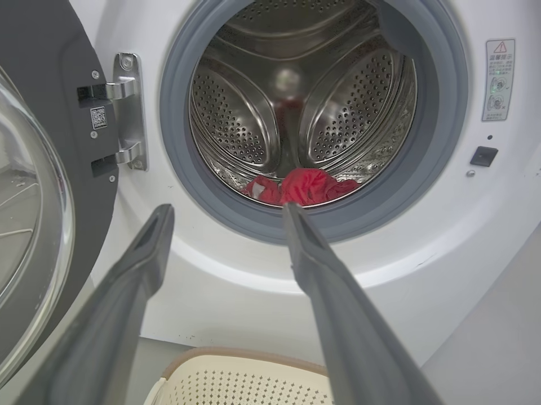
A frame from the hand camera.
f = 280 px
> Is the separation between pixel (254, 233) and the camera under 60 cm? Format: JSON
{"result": true}
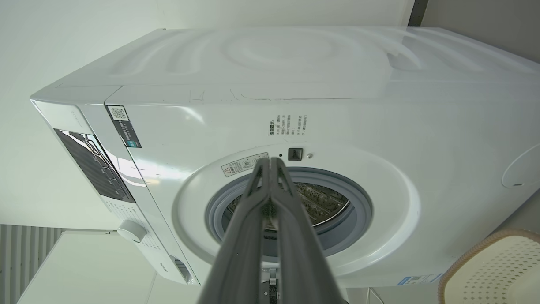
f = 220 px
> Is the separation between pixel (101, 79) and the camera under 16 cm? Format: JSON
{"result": false}
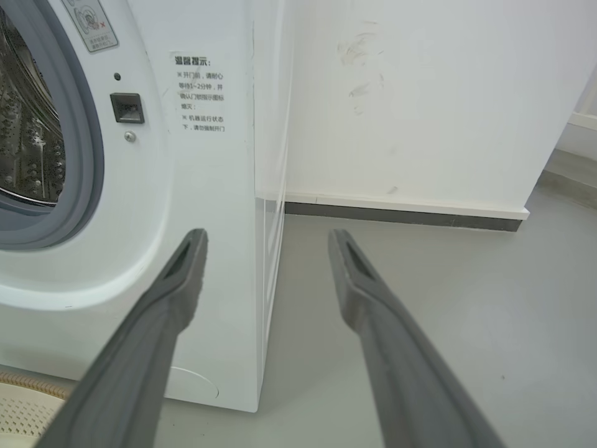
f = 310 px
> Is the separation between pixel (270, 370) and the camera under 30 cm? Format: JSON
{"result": false}
